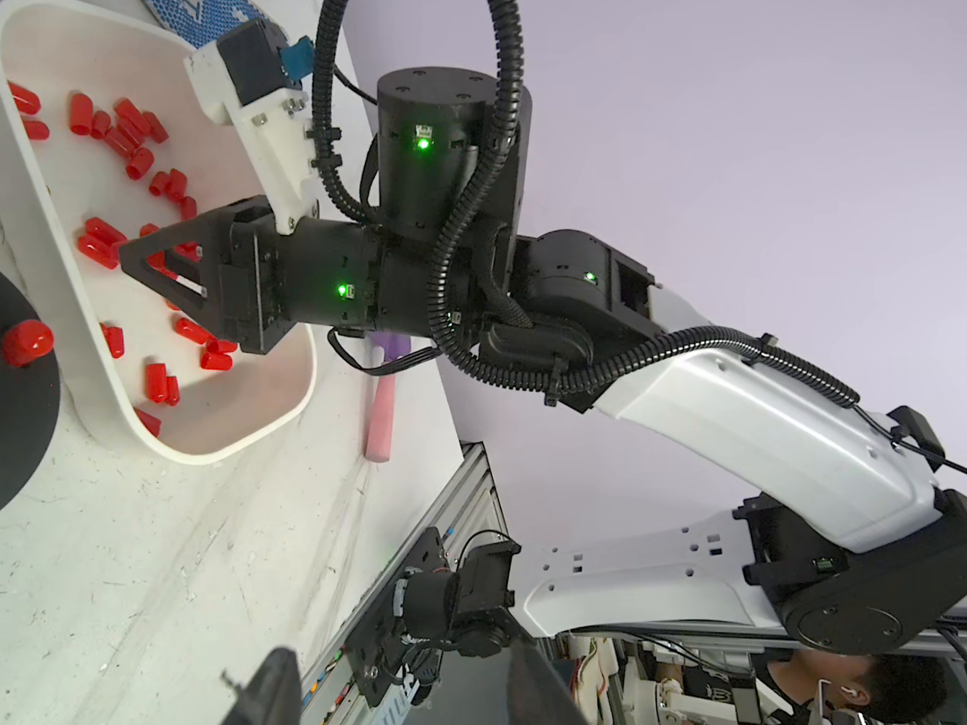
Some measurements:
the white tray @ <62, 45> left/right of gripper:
left
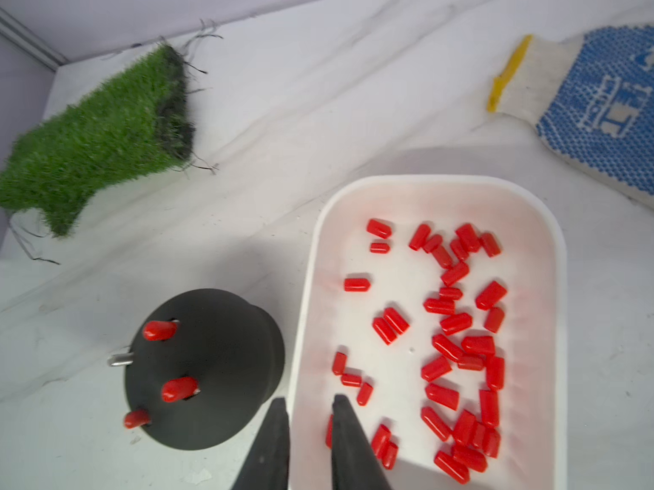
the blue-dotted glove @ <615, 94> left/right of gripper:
right
